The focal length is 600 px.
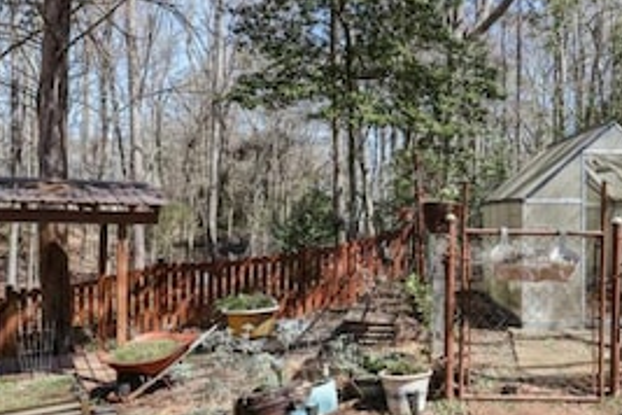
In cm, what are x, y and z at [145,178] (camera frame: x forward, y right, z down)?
(1940, -476, -83)

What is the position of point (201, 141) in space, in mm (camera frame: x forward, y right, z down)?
(21576, -3479, -2216)

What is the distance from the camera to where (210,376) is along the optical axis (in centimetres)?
602

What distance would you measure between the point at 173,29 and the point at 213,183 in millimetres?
4799

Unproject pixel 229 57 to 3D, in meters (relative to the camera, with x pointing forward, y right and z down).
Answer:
(17.67, -2.07, -4.18)

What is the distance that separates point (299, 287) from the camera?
30.6 feet

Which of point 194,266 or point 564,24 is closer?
point 194,266

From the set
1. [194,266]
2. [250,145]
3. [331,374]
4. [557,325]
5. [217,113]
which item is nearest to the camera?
[331,374]

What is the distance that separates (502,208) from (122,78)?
12.3 metres

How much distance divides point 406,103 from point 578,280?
4300 millimetres

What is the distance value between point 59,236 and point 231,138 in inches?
560

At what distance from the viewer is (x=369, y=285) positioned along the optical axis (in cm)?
985

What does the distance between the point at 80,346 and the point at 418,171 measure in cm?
517

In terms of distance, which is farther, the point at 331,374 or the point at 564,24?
the point at 564,24

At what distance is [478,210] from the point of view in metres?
11.2

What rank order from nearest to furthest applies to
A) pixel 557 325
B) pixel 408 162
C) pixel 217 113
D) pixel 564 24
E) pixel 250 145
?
pixel 557 325, pixel 408 162, pixel 564 24, pixel 217 113, pixel 250 145

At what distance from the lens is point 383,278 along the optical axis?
995 centimetres

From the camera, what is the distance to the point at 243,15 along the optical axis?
9635mm

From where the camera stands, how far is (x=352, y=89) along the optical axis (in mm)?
9371

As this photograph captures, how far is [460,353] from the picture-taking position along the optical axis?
14.6 feet

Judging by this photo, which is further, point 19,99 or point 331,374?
point 19,99

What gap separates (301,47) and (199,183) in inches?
492

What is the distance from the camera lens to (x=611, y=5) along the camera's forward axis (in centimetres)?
1243
